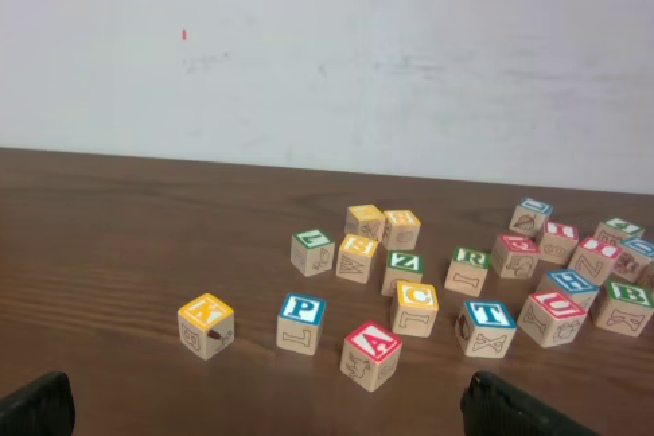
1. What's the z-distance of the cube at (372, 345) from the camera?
Approximately 11.5 inches.
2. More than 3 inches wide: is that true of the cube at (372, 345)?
No.
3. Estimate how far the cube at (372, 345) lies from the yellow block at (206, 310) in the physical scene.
Approximately 4.7 inches.
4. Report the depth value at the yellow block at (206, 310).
Approximately 12.5 inches.
